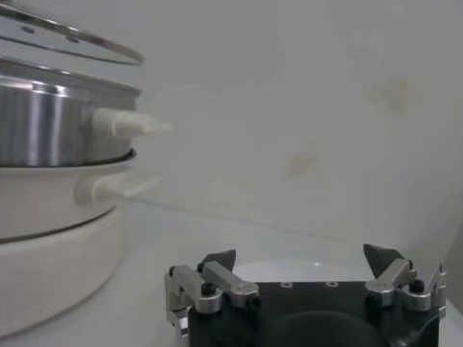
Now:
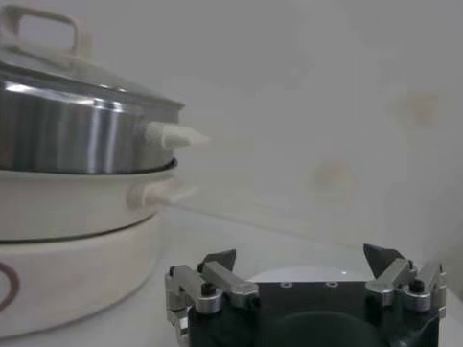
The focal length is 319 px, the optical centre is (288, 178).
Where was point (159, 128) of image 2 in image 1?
[109, 115]
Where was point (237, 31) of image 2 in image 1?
[204, 16]
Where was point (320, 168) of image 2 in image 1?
[294, 158]
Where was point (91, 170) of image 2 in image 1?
[33, 162]
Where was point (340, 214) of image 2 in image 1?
[316, 204]
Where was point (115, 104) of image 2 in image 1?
[58, 88]
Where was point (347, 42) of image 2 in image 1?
[319, 28]
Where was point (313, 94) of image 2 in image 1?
[286, 82]
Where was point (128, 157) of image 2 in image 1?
[77, 148]
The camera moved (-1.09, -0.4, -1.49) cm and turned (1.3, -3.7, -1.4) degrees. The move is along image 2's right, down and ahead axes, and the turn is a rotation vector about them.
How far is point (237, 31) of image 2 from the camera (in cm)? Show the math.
Match in image 1: (204, 16)
Lens distortion: small
With the camera's turn undone = (204, 16) rotated by (-1.3, 3.7, 1.4) degrees = (230, 26)
Shift in x = 230 - 237 = -7 px, too small to triangulate
Depth by eye ~ 61.7 cm
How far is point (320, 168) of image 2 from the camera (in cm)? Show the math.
Match in image 1: (294, 158)
Lens distortion: small
With the camera's turn undone = (294, 158) rotated by (-1.3, 3.7, 1.4) degrees = (315, 166)
Shift in x = 315 - 320 = -5 px, too small to triangulate
Depth by eye ~ 64.3 cm
